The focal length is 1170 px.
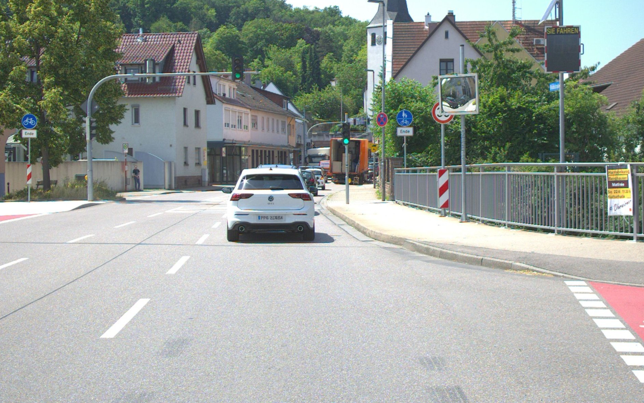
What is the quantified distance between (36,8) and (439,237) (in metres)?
36.9

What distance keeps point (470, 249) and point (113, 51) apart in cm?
3643

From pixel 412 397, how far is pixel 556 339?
2900mm

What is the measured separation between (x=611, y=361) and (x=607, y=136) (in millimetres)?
37762

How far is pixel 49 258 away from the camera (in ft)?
62.8

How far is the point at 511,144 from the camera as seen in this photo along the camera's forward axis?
46.1m

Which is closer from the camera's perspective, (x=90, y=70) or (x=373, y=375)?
(x=373, y=375)

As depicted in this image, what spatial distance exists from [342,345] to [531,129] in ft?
121

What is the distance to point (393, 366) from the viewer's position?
9.16m

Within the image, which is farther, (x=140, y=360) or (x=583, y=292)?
(x=583, y=292)

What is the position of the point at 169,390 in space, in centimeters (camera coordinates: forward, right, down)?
(811, -106, 130)

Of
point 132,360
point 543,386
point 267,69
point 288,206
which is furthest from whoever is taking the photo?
point 267,69

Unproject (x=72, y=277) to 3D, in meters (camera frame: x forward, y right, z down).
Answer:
(16.11, -3.45, 1.04)

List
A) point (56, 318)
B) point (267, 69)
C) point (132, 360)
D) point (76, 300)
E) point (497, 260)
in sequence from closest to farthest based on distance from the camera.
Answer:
point (132, 360)
point (56, 318)
point (76, 300)
point (497, 260)
point (267, 69)

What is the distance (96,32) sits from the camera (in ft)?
170

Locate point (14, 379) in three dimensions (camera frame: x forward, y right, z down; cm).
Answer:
(853, -225, 129)

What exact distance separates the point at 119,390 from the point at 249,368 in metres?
1.19

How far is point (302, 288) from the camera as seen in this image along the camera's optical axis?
1448 cm

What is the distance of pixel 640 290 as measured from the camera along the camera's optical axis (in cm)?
1406

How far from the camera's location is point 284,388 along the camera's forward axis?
8274 mm

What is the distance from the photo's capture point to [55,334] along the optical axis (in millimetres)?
10699

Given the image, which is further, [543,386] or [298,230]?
[298,230]

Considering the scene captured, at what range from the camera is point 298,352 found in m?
9.80
